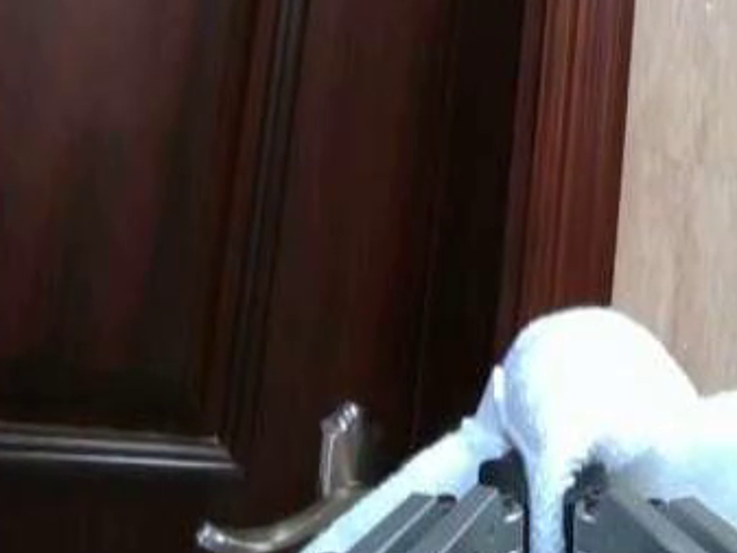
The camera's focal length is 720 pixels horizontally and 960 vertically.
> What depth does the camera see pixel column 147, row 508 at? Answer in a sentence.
The z-distance from the camera to pixel column 147, row 508 is 45.6 cm.
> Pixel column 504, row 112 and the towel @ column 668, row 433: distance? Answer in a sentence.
The direct distance between pixel column 504, row 112 and the towel @ column 668, row 433 works out to 30.6 cm.
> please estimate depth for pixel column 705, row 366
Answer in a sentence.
The distance from the camera to pixel column 705, row 366 comes out to 51.0 cm.
